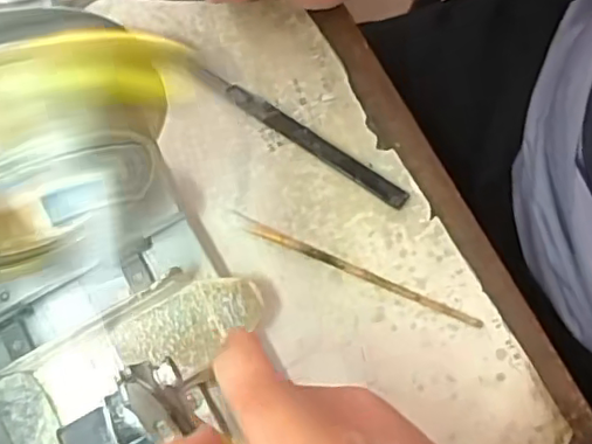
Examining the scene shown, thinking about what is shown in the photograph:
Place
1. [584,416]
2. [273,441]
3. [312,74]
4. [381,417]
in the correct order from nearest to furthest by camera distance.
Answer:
[273,441]
[381,417]
[584,416]
[312,74]

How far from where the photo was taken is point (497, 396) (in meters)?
0.363

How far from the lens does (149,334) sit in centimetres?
35.8

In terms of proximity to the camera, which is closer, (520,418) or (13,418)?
(13,418)

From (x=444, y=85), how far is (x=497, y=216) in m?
0.107

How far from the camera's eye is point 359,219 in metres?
0.392

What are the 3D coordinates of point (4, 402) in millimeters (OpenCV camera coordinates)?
(-142, 88, 328)

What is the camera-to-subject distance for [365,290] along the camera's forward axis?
383 millimetres

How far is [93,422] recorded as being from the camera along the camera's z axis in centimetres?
25.1

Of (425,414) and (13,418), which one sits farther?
(425,414)

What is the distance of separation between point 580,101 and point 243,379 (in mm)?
274

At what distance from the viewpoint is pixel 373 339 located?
1.227 ft

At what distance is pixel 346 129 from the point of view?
40.6 centimetres

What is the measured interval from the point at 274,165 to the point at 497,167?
19.3 centimetres

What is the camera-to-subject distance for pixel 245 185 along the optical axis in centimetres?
40.1

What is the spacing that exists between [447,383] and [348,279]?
0.259ft

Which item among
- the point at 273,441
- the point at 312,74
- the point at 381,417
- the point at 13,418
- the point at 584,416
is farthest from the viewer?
the point at 312,74

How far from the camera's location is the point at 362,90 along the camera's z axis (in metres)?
0.411

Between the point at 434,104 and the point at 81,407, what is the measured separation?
329 mm

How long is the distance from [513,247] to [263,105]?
0.732 ft

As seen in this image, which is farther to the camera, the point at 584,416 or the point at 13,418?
the point at 584,416

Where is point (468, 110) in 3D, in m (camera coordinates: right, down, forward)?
(0.130, -0.085, 0.505)

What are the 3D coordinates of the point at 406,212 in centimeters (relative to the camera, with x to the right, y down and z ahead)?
(6.4, -0.6, 39.0)
